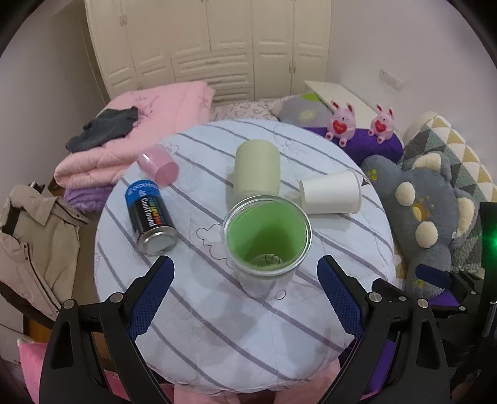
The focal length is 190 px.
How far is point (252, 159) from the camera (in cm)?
28.2
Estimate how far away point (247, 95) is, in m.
1.765
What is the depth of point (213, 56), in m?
1.389
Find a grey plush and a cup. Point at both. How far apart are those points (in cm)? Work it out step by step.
Grey plush: pixel (380, 168), depth ≈ 61.5 cm
Cup: pixel (266, 232), depth ≈ 19.1 cm
Difference in the image plane ≈ 54.8 cm
Depth difference = 61.5 − 19.1 = 42.4 cm
Total distance = √(difference in the image plane² + depth difference²) = √(54.8² + 42.4²) = 69.3 cm
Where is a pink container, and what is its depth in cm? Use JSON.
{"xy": [156, 162], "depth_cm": 31.4}
